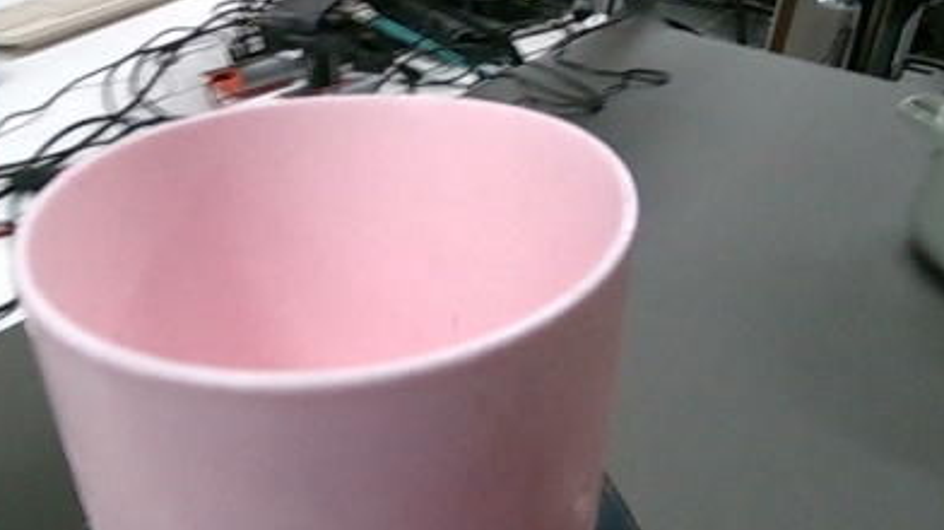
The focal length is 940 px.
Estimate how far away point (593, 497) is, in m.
0.11
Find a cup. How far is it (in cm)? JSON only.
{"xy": [323, 321], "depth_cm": 15.2}
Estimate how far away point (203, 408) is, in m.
0.08
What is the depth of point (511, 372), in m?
0.09
